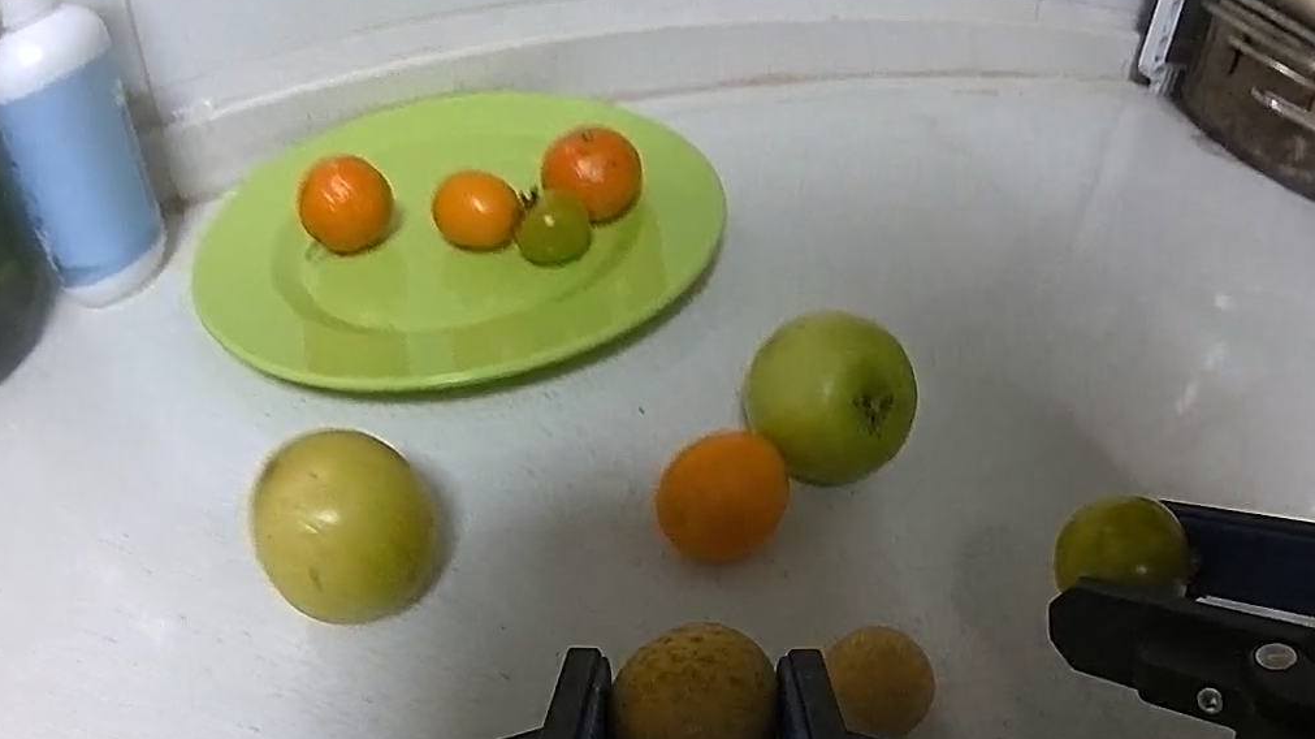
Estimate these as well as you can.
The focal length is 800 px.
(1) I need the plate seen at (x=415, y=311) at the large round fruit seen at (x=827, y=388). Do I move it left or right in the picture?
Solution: Right.
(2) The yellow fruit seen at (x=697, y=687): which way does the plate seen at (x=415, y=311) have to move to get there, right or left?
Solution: Right.
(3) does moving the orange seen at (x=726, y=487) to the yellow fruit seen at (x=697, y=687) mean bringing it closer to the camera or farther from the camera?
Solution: Closer.
